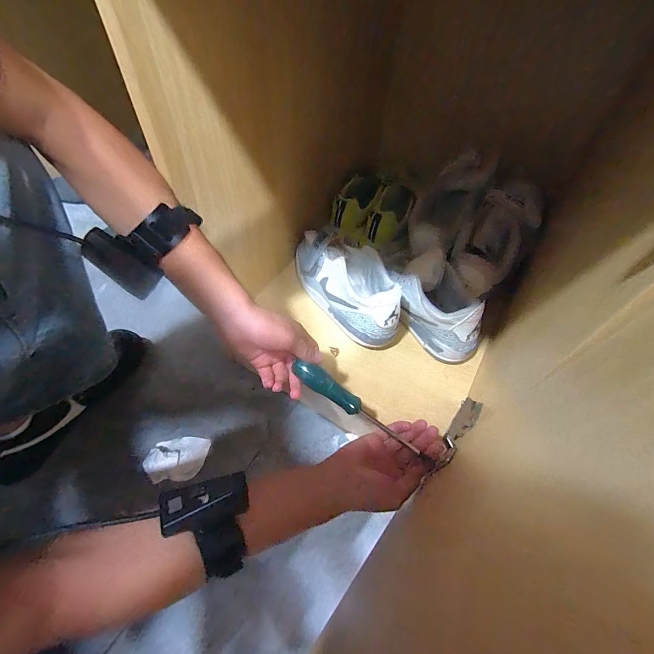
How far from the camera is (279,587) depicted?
1.391ft

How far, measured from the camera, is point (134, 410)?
22.23 inches

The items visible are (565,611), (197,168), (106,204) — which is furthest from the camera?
(565,611)

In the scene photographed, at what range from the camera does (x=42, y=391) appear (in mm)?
442

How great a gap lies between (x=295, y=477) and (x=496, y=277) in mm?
389

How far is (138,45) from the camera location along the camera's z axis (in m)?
0.266

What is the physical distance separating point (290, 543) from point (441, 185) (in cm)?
67.0

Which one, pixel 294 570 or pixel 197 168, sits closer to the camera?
pixel 197 168

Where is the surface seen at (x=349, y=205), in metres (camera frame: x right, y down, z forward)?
(0.044, -0.233, 0.637)

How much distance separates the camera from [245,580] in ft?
1.394

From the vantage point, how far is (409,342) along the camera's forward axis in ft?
1.795

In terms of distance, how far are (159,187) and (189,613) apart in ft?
1.632

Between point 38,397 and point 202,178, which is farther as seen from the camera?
point 38,397

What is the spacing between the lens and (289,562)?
0.436m

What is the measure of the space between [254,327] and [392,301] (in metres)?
0.201

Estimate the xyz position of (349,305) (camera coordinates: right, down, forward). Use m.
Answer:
(0.035, -0.033, 0.507)

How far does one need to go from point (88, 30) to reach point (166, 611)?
2.308ft

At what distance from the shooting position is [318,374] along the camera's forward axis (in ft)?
1.347

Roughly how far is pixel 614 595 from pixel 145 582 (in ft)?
1.733

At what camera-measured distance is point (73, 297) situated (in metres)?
0.394

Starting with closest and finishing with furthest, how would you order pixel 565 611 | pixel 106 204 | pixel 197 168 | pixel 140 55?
1. pixel 140 55
2. pixel 106 204
3. pixel 197 168
4. pixel 565 611

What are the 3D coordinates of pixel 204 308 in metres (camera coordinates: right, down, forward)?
(-0.133, -0.020, 0.363)

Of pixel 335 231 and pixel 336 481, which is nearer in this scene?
pixel 336 481
